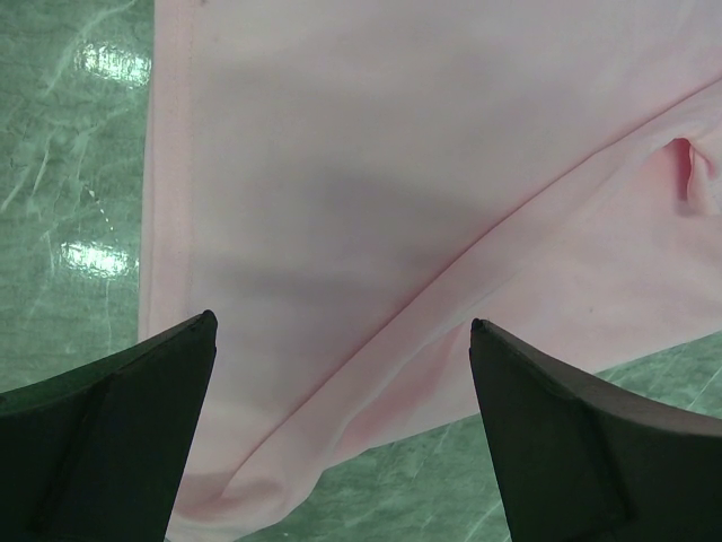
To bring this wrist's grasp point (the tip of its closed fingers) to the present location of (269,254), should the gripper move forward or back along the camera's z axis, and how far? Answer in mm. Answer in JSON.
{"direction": "forward", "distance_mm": 77}

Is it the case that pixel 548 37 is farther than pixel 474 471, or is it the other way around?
pixel 474 471

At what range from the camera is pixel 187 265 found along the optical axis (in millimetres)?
219

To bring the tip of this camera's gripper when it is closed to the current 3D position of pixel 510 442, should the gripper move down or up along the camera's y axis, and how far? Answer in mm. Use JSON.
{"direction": "down", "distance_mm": 24}

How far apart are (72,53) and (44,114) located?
2.9cm

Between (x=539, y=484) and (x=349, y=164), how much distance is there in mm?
169

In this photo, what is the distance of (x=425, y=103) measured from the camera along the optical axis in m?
0.221

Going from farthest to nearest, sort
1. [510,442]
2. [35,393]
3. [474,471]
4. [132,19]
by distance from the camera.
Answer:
1. [474,471]
2. [132,19]
3. [510,442]
4. [35,393]

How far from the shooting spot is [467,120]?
22.7 cm

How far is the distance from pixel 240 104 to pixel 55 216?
10.0 cm

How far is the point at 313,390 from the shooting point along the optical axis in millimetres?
250

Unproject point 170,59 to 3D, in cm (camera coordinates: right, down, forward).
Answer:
(-8.4, -9.6, 19.5)

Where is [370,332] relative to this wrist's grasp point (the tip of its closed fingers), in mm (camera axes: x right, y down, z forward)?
(12, 15, 99)

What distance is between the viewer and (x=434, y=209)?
23.6 centimetres

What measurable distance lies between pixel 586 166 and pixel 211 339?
0.219 m

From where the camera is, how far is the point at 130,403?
0.094 meters

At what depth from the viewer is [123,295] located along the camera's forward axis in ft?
0.713

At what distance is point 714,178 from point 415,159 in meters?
0.182

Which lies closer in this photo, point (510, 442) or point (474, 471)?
point (510, 442)

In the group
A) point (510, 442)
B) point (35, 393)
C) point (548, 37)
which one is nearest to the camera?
point (35, 393)

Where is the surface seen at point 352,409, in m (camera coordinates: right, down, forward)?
(-0.004, 0.079, 0.258)

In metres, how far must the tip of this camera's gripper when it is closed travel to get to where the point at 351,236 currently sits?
0.090

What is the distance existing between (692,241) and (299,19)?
0.264 m

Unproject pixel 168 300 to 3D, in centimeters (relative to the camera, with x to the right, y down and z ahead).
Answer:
(-9.6, 1.4, 22.2)

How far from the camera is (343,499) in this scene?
0.901 feet

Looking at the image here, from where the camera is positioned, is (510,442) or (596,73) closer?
(510,442)

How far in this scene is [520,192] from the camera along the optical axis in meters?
0.244
